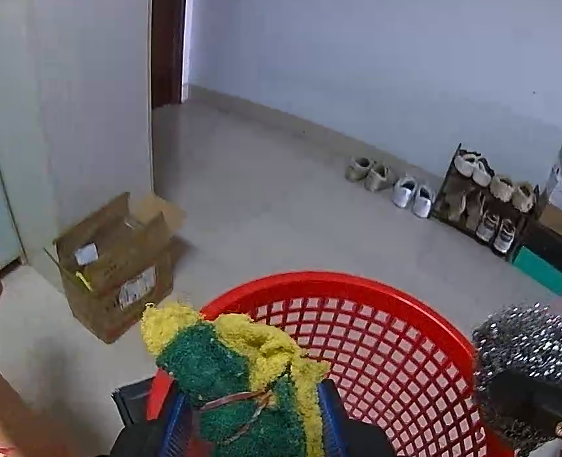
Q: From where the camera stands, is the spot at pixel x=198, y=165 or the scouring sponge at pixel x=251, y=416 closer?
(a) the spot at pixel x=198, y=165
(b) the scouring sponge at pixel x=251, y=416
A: b
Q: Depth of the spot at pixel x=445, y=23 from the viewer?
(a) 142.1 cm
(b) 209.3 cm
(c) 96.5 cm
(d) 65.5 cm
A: a
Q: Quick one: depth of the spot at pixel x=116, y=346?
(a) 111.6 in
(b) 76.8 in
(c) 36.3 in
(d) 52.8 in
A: c
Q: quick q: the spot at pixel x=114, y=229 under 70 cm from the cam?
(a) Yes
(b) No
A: b
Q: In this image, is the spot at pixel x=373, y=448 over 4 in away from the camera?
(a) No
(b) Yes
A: a
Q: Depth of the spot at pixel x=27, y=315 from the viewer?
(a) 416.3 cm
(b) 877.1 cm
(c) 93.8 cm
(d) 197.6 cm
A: c
